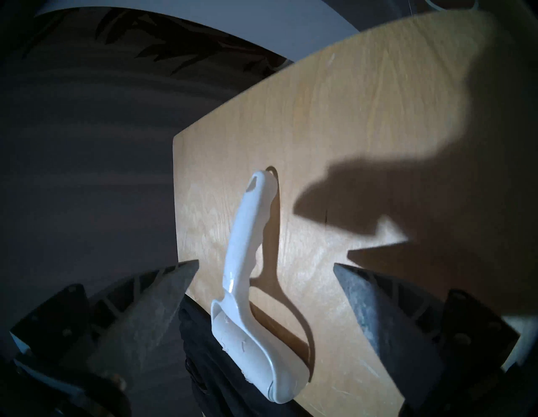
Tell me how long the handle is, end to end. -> close to 10.4cm
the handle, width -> Something like 2.7cm.
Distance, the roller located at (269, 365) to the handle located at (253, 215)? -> Best guess: 12.1cm.
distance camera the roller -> The depth is 14.8cm.
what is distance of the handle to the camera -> About 16.4cm.
